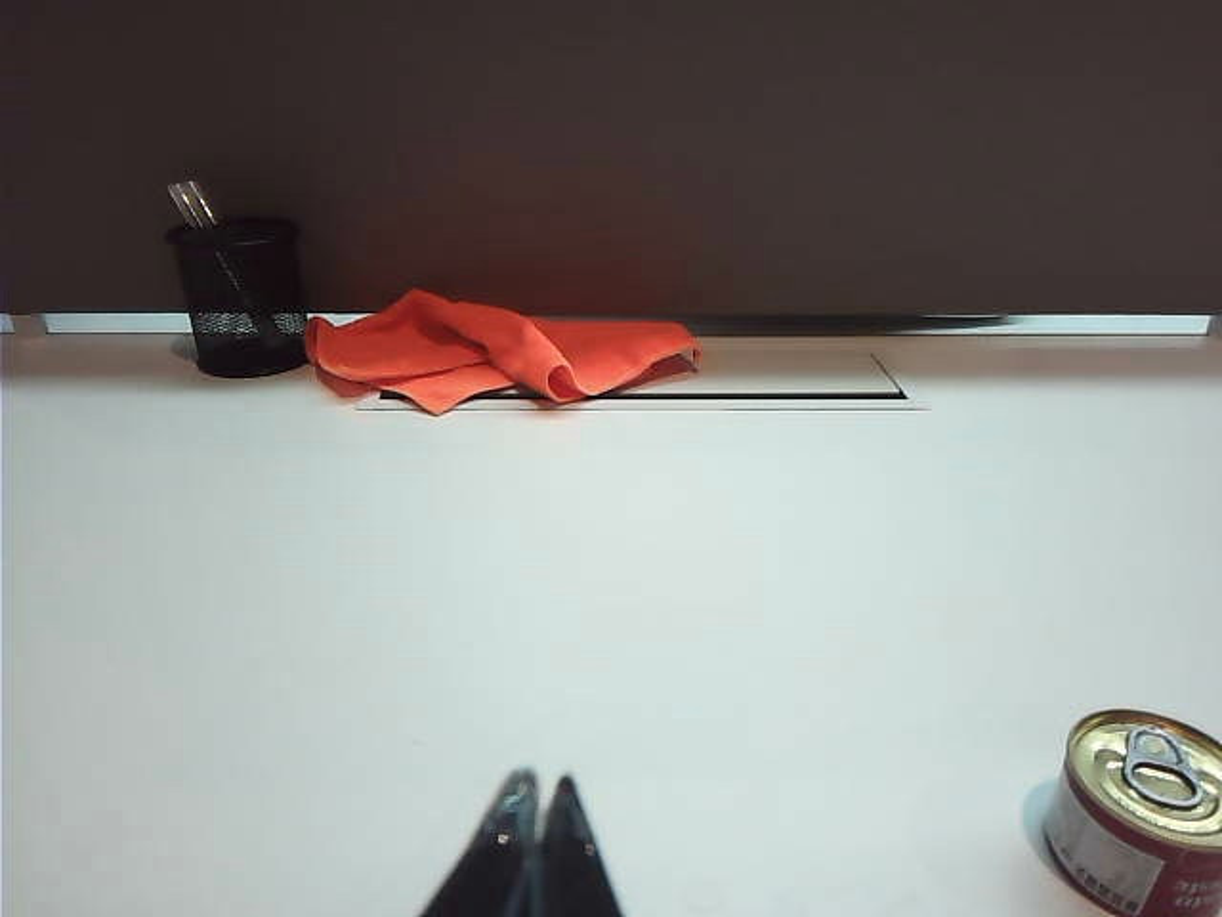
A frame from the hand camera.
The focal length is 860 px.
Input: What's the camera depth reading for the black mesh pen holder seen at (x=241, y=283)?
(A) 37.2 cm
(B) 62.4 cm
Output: B
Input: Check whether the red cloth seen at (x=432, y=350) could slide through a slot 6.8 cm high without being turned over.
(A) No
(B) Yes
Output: B
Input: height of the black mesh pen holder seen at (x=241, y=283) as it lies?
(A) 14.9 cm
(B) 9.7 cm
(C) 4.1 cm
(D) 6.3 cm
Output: B
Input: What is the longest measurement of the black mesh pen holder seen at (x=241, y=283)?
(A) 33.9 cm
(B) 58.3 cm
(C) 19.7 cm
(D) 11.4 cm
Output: D
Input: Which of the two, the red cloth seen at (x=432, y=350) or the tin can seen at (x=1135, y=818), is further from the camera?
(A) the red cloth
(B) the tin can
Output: A
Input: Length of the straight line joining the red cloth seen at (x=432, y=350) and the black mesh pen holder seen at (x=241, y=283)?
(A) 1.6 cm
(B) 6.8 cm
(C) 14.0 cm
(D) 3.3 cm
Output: C
